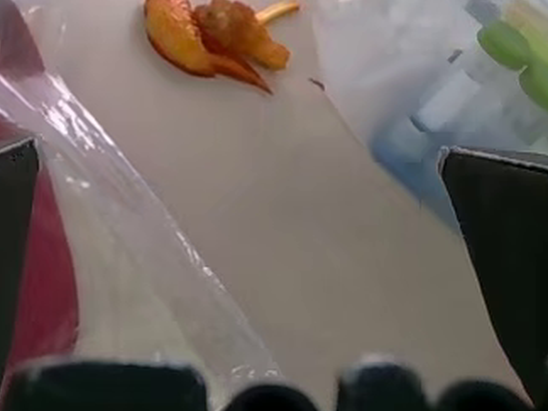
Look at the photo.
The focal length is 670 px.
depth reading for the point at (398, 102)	17.0 in
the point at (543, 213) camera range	3.1 in
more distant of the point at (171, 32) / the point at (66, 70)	the point at (171, 32)
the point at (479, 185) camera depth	3.7 in
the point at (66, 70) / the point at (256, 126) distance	4.9 in
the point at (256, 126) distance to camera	15.9 in
